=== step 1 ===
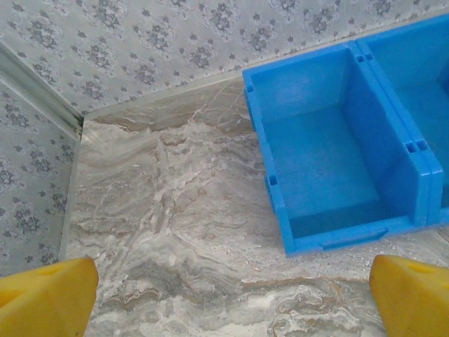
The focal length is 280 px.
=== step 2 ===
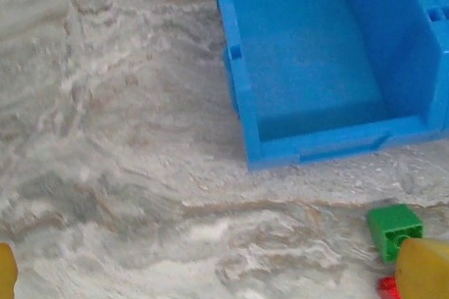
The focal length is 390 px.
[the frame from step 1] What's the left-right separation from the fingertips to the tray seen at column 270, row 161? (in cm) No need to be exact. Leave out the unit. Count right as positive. 4
